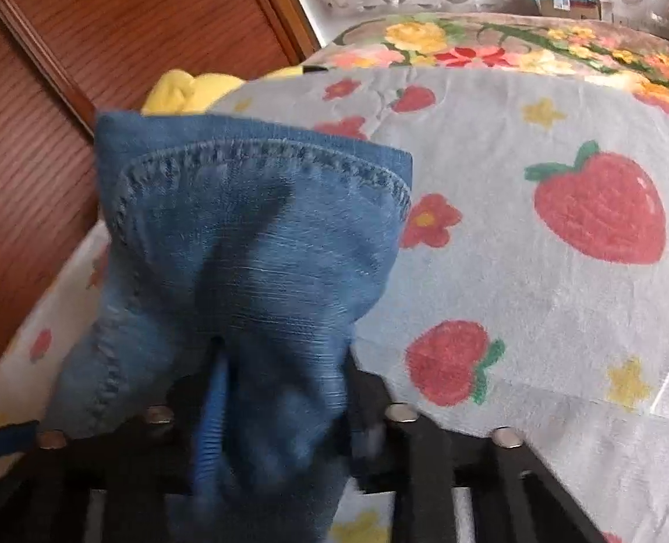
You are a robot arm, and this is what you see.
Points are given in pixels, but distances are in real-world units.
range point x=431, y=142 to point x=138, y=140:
16 centimetres
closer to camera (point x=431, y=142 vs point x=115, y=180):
point x=115, y=180
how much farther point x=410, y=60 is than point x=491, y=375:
74 centimetres
